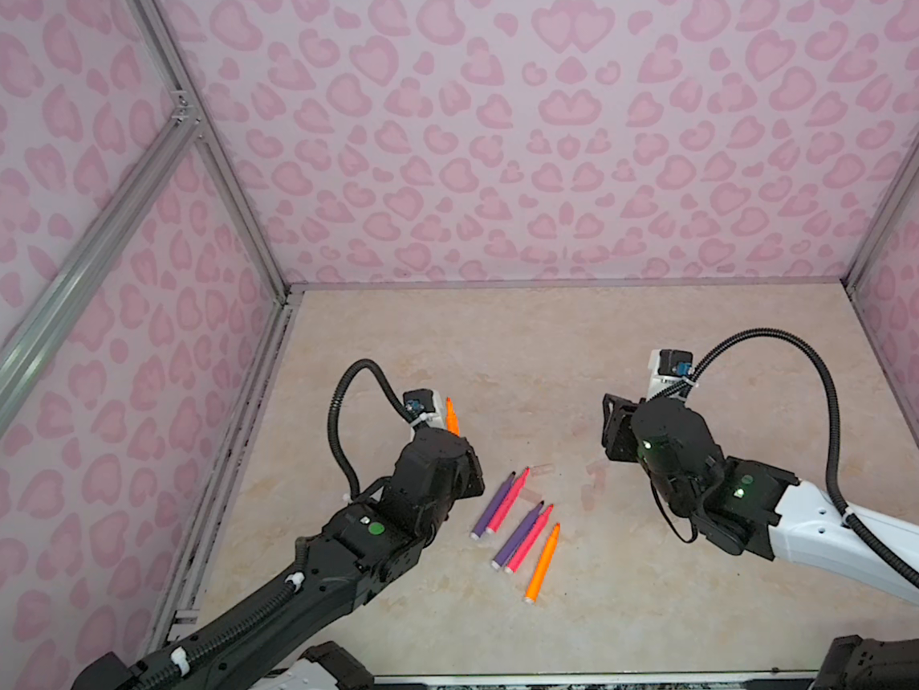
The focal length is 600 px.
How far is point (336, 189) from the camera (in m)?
1.089
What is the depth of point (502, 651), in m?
0.804
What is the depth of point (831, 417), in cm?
60.5
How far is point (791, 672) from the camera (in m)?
0.793
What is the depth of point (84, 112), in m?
0.753
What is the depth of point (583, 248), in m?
1.209
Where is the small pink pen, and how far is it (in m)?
(503, 510), 0.918 m
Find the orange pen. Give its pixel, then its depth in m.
(547, 550), 0.879 m
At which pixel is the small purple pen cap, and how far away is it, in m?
(484, 523), 0.905 m
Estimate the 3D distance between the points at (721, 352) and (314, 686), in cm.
55.4
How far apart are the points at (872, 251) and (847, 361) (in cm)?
24.8
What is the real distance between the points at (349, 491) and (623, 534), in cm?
43.8
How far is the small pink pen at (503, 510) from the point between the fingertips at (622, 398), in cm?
27.2
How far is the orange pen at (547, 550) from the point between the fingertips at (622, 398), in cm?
26.1
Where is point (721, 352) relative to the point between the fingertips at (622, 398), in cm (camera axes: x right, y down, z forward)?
8.9, -6.6, -13.8
